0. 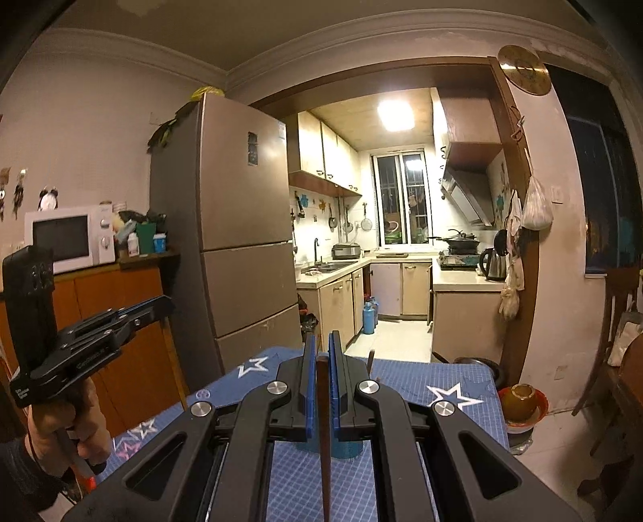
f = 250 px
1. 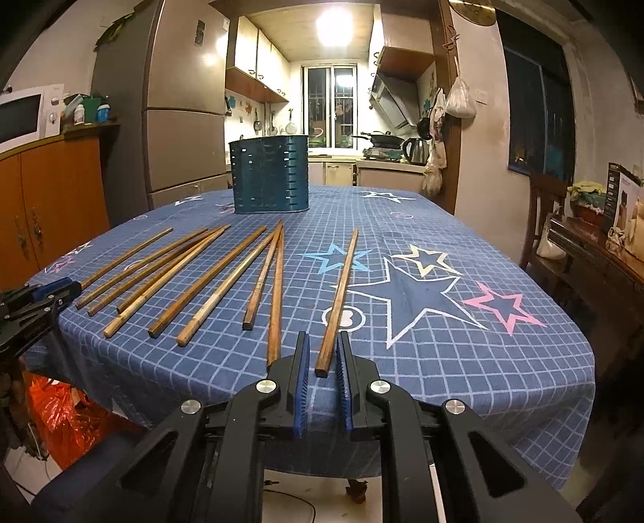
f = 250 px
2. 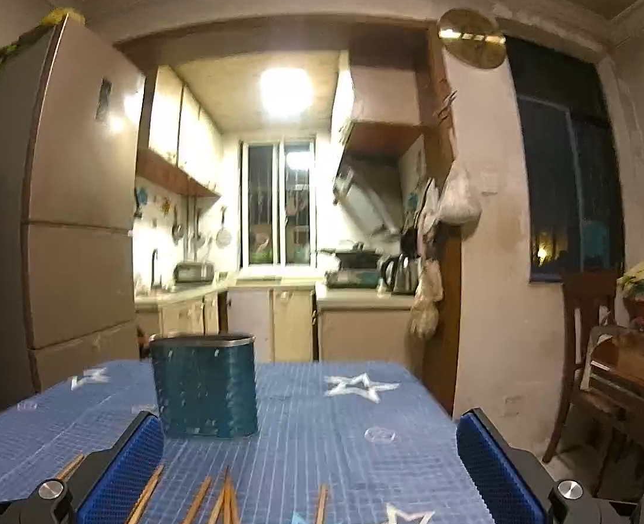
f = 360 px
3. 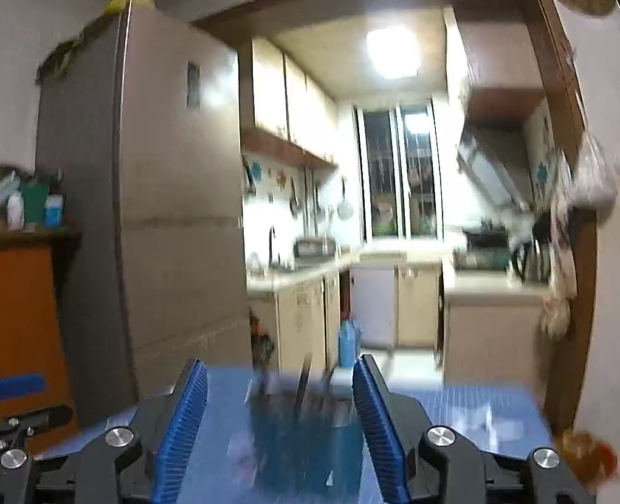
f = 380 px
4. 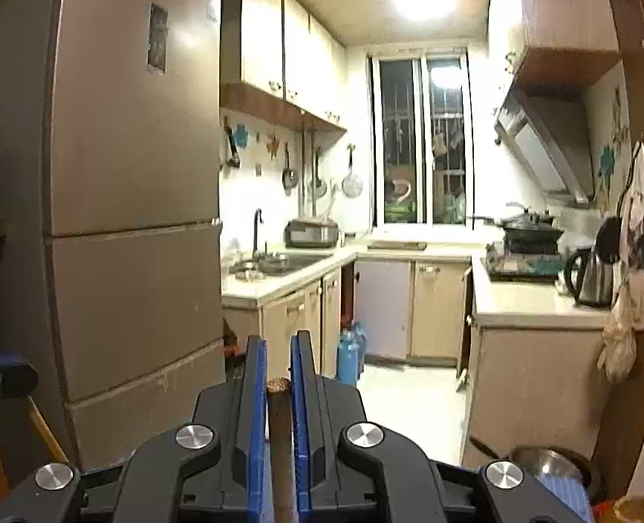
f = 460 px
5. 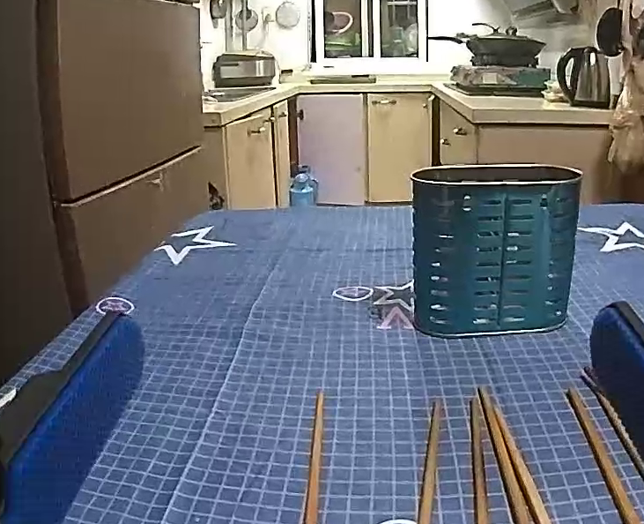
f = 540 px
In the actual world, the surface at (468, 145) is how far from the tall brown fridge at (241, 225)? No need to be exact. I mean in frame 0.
5 ft.

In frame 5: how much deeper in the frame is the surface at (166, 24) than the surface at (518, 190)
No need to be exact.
2 ft.

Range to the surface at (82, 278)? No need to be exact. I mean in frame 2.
3 ft.

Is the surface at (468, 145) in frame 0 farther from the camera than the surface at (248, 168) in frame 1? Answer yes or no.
Yes.

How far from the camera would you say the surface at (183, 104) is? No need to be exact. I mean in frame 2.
8 ft.

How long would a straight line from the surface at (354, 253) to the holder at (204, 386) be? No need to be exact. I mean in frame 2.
6 ft.

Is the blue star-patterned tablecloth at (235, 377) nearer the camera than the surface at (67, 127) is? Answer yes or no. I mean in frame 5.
Yes.

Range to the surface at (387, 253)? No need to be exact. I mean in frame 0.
11 ft.

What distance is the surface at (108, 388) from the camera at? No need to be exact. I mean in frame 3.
3 ft.

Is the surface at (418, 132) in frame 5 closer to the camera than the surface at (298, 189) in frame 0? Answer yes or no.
No.

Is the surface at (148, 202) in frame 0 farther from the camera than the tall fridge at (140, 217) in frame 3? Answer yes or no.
Yes.

